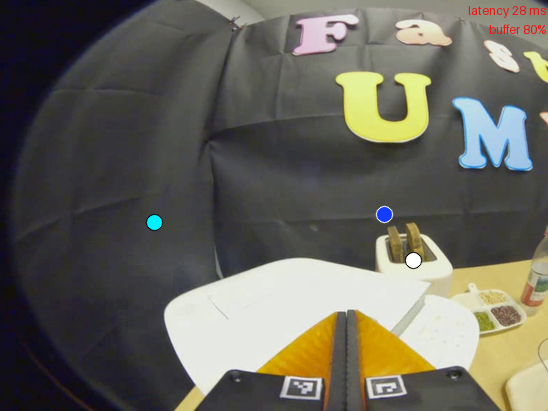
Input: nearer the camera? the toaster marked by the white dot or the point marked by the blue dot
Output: the toaster marked by the white dot
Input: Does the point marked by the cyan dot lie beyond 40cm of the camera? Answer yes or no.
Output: yes
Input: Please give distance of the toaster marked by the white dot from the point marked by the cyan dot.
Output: 78.7cm or so.
